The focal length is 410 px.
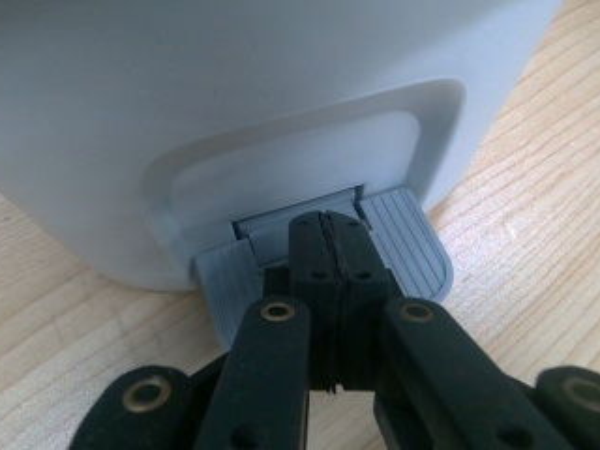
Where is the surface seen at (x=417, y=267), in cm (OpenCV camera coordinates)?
(2.8, 1.0, 9.8)

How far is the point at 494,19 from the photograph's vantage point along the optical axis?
7.5cm

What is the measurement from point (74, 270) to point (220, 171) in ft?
0.28

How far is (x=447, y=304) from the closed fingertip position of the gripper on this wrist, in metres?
0.05

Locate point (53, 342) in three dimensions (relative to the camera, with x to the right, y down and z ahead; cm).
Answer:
(-8.2, 3.9, 13.0)

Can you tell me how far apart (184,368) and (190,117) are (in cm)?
8.5

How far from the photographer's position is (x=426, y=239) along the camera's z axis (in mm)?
101

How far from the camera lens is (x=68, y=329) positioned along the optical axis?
13.3cm

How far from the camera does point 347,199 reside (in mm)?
110

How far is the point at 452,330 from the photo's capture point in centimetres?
6.6

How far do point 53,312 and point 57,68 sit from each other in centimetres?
10.5

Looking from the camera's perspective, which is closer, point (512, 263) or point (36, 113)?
point (36, 113)

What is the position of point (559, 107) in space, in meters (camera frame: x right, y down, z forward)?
(0.114, -0.052, 0.183)

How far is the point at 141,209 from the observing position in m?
0.09

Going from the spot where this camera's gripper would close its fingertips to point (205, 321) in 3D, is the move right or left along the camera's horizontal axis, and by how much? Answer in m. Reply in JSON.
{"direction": "left", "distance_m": 0.036}

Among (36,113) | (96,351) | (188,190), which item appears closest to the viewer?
(36,113)

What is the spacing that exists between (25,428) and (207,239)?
8.4 centimetres

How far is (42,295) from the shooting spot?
0.14 metres

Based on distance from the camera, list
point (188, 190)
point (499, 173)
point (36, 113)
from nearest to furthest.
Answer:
point (36, 113)
point (188, 190)
point (499, 173)

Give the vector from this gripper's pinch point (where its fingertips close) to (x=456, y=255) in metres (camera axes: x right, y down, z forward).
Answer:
(0.051, 0.003, 0.032)

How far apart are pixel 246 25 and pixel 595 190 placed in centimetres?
15.6

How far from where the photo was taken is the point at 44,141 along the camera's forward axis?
71mm

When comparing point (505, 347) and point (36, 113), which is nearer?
point (36, 113)

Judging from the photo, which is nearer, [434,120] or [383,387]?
[383,387]

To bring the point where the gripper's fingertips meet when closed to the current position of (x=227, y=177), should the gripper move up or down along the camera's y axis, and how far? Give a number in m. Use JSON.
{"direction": "up", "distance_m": 0.019}

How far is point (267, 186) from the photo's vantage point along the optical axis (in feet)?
0.35
